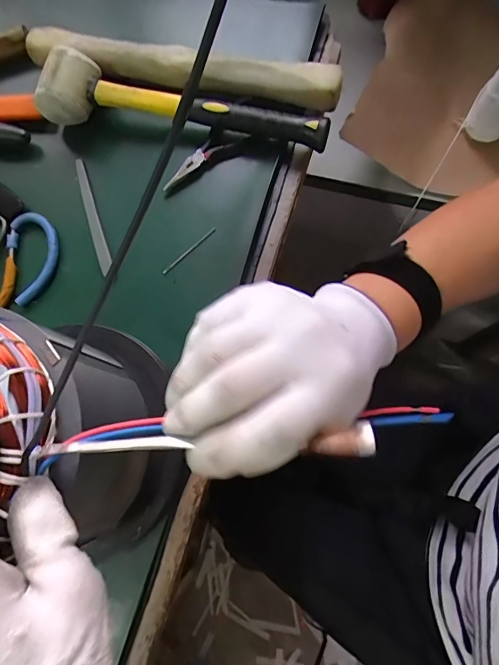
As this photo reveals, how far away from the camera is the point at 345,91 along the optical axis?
2.453 ft

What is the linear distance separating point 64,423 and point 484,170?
719 mm

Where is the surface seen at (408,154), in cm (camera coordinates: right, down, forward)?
(28.0, -31.4, 74.9)

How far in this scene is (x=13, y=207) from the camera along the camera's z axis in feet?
1.384

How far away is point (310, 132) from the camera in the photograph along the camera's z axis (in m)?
0.385

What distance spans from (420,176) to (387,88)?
0.241m

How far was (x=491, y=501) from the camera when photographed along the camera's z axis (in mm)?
270

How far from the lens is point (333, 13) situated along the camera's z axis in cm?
70.5

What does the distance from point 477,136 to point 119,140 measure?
1.598 feet

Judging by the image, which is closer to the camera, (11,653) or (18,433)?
(11,653)

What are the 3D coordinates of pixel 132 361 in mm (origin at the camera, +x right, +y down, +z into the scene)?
(-101, 25, 366)

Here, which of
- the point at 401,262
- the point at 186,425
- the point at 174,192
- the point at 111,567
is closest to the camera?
the point at 186,425

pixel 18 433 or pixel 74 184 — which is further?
pixel 74 184

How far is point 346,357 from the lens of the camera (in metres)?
0.184

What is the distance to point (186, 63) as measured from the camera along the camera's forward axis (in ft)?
1.356

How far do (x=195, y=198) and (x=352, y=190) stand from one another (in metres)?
0.291

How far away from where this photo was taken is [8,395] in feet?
0.644

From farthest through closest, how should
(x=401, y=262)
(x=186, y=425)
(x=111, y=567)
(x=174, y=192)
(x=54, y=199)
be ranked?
(x=54, y=199) > (x=174, y=192) > (x=111, y=567) > (x=401, y=262) > (x=186, y=425)

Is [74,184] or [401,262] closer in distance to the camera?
[401,262]

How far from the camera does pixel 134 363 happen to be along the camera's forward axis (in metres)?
0.365

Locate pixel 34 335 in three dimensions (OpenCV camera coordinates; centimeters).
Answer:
(-12.4, 0.2, 24.5)

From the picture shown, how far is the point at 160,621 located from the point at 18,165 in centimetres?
44.6

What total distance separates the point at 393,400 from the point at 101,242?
354 mm
